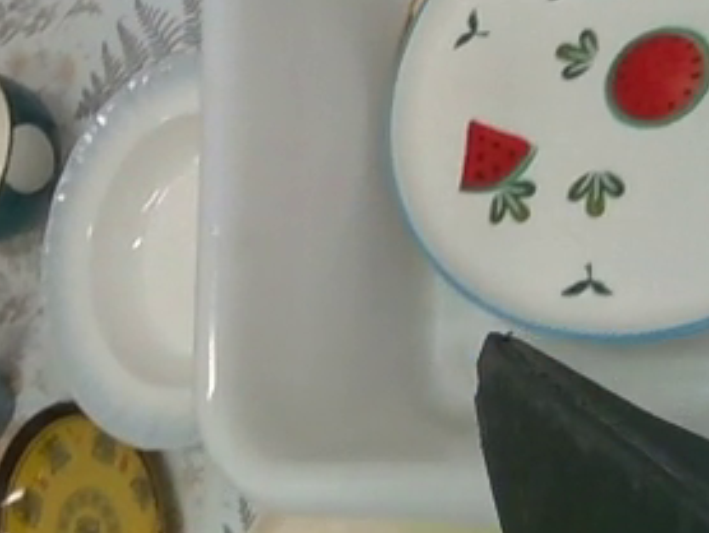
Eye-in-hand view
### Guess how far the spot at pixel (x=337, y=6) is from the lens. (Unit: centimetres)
44.4 cm

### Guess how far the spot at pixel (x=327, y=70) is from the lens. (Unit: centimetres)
43.3 cm

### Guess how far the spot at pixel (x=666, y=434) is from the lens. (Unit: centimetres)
10.9 cm

